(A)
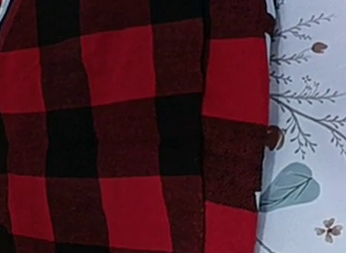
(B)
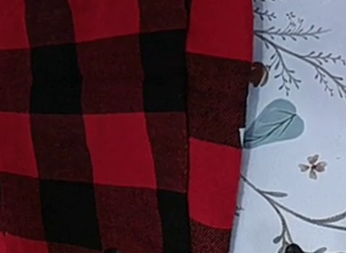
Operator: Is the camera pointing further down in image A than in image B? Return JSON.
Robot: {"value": "no"}
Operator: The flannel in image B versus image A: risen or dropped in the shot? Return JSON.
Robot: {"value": "risen"}
